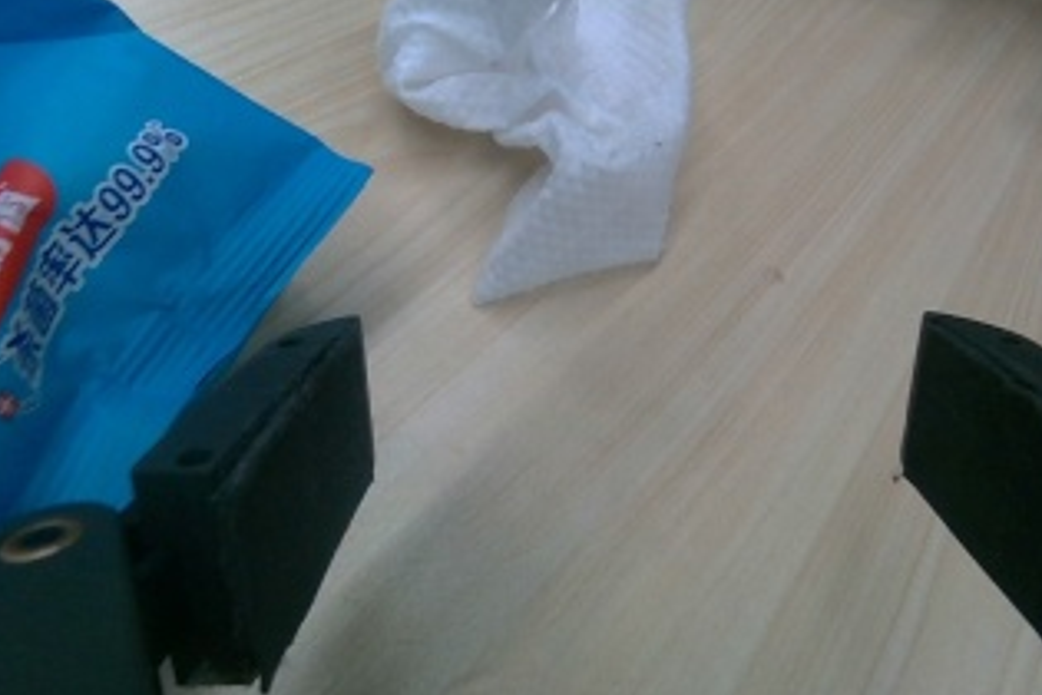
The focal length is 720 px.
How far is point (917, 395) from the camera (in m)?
0.095
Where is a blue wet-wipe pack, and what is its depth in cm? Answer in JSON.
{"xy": [18, 276], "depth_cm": 9.2}
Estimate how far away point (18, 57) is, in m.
0.120
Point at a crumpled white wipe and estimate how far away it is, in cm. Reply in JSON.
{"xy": [557, 77], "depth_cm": 17.6}
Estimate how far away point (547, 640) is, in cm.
13.2
